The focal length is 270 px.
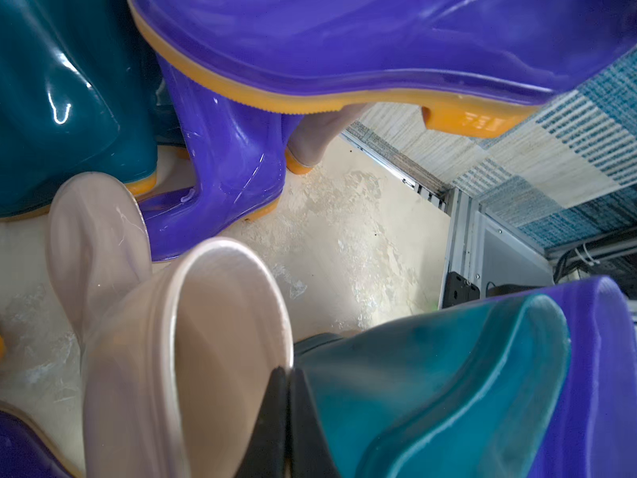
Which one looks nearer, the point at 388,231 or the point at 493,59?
the point at 493,59

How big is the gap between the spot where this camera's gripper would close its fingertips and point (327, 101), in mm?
122

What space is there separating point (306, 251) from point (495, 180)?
464mm

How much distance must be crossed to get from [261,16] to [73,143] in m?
0.265

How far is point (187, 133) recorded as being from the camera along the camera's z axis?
0.848 ft

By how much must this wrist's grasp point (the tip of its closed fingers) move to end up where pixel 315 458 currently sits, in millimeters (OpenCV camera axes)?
(9, -3, -36)

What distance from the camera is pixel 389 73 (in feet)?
0.444

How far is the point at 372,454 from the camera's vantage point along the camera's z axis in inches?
4.93

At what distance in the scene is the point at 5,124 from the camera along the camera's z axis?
21.4cm

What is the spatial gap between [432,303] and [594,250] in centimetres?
40.4

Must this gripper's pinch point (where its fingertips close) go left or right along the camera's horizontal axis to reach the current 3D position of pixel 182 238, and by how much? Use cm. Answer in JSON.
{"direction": "left", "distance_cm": 15.6}

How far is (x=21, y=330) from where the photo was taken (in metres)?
0.251

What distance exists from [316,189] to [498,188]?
0.427m

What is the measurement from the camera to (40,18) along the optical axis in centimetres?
19.1

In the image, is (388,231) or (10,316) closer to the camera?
(10,316)

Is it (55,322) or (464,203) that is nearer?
(55,322)

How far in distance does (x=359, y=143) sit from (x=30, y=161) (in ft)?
1.734

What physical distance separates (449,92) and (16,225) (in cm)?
44.3

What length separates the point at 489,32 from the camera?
0.440ft

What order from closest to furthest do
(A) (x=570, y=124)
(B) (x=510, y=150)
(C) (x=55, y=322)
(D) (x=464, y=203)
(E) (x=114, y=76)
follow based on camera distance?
(E) (x=114, y=76)
(C) (x=55, y=322)
(A) (x=570, y=124)
(B) (x=510, y=150)
(D) (x=464, y=203)

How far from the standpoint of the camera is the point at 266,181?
35.9 centimetres

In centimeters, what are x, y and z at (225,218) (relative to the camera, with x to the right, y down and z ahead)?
(-12.1, -2.6, 33.3)

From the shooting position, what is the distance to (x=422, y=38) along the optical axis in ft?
0.427

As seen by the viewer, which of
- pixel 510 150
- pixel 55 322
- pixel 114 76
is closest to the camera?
pixel 114 76

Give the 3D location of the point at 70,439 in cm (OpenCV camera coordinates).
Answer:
(-24.6, 18.7, 24.5)

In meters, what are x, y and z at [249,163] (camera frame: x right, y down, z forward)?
(-0.088, -0.088, 0.323)

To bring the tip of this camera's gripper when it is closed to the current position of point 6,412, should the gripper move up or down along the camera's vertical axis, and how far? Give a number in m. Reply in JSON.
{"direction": "down", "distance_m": 0.105}
